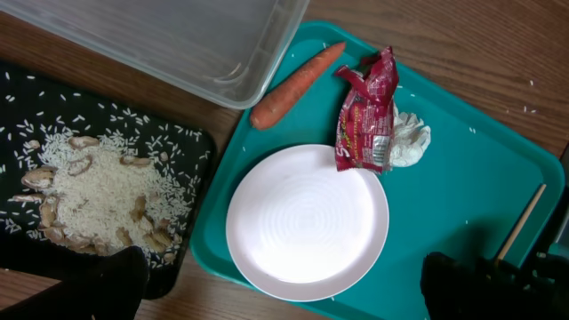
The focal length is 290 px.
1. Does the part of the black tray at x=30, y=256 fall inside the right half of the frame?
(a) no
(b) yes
a
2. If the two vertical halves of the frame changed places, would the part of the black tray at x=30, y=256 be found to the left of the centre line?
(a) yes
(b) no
b
